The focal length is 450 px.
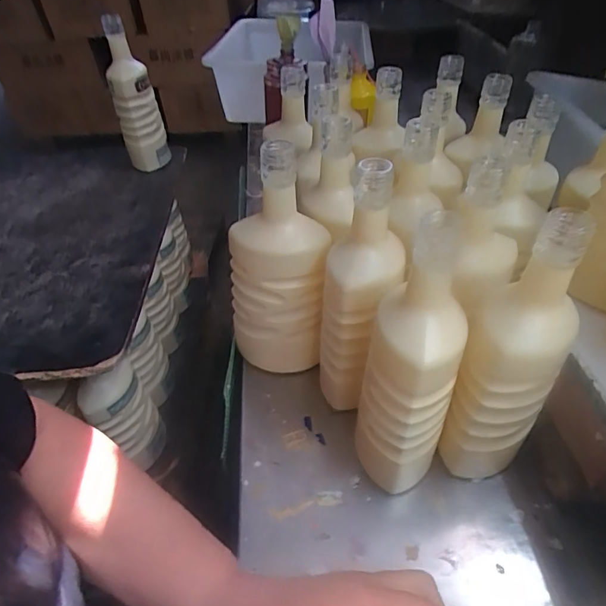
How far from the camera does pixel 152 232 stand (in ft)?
2.260

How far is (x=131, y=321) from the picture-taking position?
55.3 centimetres

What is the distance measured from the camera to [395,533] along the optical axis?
1.276 ft

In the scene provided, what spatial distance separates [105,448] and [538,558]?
1.178 ft

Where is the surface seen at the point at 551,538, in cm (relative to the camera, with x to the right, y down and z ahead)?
(21.0, 19.9, 38.3)

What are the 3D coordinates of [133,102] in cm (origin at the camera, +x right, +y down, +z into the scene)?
(-26.5, -31.4, 70.9)

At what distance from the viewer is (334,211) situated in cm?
44.7

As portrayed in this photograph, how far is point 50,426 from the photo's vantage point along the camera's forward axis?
0.336 meters

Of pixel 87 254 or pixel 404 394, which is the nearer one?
pixel 404 394

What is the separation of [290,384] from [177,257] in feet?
1.567

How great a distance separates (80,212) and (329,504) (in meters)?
0.608

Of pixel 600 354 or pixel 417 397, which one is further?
pixel 600 354

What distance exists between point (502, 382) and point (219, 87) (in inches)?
31.01

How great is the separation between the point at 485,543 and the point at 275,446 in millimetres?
204

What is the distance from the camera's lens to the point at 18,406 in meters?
0.317

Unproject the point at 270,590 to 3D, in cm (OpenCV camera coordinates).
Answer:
(-1.9, 16.8, 26.6)

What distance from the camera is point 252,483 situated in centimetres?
42.4

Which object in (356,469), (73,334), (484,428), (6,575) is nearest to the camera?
(6,575)

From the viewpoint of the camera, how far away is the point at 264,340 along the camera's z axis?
48.2cm

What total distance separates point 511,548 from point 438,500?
66 millimetres

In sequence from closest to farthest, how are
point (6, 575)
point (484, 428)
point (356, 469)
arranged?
point (6, 575) < point (484, 428) < point (356, 469)

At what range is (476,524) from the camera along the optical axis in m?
0.396

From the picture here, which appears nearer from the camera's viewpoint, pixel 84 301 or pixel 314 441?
pixel 314 441
